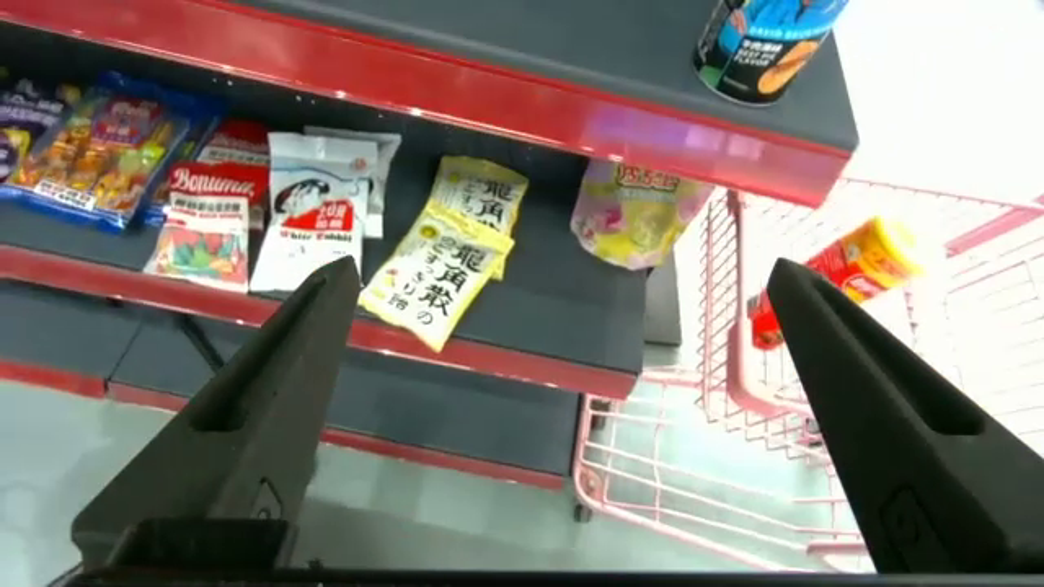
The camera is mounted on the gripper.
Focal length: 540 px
the yellow packet grip opening: 0.119 m.
Euclidean the cart can–the yellow packet: 0.450 m.
more distant: the cart can or the yellow packet: The yellow packet.
